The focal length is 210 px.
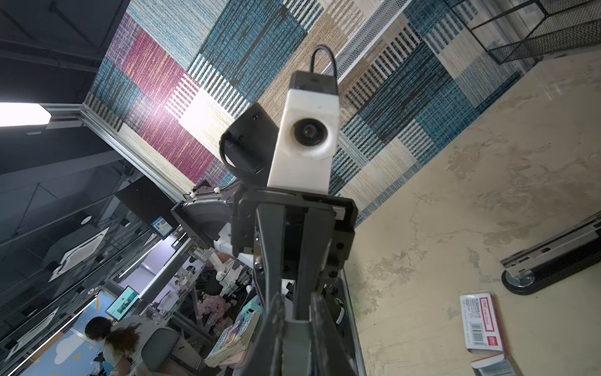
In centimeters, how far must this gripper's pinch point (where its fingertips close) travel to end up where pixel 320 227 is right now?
5.7

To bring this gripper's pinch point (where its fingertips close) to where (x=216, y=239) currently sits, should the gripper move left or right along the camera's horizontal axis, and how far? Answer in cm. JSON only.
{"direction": "left", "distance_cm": 17.9}

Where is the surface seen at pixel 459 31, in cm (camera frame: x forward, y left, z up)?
(58.8, -45.2, 40.1)

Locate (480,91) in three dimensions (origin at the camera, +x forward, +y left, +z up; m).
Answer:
(0.628, -0.544, 0.263)

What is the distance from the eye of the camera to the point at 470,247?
369 mm

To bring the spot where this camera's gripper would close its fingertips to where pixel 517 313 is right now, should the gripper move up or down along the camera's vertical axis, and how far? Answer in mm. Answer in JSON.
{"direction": "down", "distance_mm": 102}

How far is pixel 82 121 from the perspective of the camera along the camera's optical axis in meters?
0.73

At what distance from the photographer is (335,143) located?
0.417 feet

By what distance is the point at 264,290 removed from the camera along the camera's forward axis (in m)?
0.12

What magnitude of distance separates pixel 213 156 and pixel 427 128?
0.71 meters

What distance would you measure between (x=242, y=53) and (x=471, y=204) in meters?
0.69

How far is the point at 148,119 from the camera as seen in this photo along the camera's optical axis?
71.4 cm

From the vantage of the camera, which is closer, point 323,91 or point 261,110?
point 323,91

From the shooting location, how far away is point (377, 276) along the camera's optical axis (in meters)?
0.49

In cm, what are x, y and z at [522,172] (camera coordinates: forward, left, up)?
(38.2, -40.9, 2.1)

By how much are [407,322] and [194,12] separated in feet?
2.89

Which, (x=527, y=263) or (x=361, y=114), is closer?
(x=527, y=263)

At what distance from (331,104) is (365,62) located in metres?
0.62

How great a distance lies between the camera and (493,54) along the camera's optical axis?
50.4cm

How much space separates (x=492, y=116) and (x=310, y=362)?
0.71 metres

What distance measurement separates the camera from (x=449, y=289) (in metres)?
0.35

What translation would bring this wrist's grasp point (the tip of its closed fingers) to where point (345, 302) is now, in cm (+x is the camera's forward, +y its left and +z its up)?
(41.8, -11.9, -21.6)

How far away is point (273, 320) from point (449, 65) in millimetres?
795

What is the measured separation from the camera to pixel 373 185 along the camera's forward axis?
0.74 m

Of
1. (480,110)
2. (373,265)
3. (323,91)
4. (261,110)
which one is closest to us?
(323,91)

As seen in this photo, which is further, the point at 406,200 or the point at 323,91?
the point at 406,200

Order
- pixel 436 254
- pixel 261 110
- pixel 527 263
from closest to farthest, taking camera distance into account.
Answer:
pixel 261 110 < pixel 527 263 < pixel 436 254
